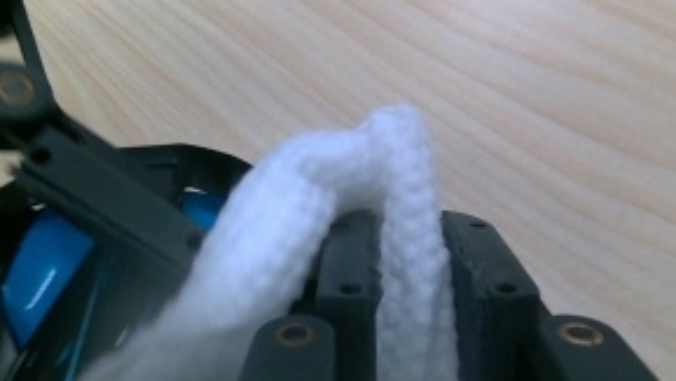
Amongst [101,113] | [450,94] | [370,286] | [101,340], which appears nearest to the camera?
[370,286]

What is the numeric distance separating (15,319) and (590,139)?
14.9 centimetres

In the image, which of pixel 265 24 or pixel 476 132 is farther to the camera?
pixel 265 24

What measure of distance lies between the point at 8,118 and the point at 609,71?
0.500 ft

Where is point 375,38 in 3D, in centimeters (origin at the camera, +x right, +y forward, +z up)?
(1.3, 17.5, 5.1)

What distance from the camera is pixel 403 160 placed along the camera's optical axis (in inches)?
3.27

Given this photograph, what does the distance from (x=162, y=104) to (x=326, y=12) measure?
0.214 feet

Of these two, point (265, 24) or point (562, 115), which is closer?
point (562, 115)

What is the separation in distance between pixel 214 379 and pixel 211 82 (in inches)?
4.88

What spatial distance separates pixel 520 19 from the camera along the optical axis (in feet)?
0.553

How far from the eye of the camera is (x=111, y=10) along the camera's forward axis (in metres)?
0.207

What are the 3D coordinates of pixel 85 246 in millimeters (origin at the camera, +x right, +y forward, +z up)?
(-57, 116, -13)

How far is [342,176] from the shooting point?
8.1cm

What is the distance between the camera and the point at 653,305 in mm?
114

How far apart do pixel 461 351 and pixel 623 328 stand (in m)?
0.062

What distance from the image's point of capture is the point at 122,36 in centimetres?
19.8

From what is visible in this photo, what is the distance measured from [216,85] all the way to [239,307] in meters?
0.117

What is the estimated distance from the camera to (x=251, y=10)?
0.193 metres

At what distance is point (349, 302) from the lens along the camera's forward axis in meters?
0.064

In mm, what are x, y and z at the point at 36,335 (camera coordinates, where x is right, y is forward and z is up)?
(-62, 106, -30)

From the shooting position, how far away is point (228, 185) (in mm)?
113

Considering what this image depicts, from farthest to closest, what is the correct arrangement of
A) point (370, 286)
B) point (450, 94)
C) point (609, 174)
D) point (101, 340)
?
point (450, 94)
point (609, 174)
point (101, 340)
point (370, 286)

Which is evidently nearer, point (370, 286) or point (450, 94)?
point (370, 286)
